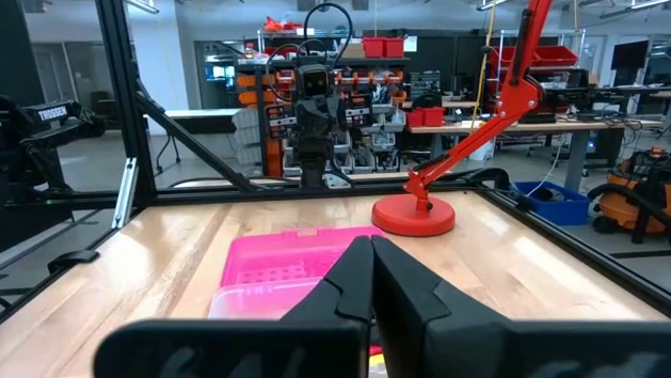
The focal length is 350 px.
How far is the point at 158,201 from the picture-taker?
0.705 metres

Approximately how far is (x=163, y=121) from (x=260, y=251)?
0.369 metres

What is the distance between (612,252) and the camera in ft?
6.444

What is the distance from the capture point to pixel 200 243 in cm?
54.1

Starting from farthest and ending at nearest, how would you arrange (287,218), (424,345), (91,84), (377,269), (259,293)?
(91,84)
(287,218)
(259,293)
(377,269)
(424,345)

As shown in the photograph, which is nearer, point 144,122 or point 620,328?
point 620,328

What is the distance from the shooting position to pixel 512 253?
48.7cm

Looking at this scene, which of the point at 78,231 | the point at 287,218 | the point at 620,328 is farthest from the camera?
the point at 78,231

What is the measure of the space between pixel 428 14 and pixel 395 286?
4745 millimetres

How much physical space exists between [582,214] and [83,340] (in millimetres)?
2723

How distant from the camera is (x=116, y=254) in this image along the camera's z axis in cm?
51.3

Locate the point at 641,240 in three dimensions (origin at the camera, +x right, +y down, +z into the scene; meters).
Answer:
(1.836, 0.311, 2.056)

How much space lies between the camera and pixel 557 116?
8.626ft

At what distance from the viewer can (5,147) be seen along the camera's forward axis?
0.626 metres

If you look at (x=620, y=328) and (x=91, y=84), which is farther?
(x=91, y=84)

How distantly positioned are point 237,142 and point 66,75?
302.0cm

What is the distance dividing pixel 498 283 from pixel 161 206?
0.623 meters

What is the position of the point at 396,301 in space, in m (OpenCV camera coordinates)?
(0.013, 0.024, 0.074)

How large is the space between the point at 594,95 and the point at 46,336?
3.789 metres

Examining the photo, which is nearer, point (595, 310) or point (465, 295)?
point (465, 295)

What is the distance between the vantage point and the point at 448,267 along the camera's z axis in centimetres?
45.8

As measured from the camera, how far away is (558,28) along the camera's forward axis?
4.190 metres

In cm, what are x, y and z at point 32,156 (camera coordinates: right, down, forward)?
(-57.6, -6.2, 65.1)
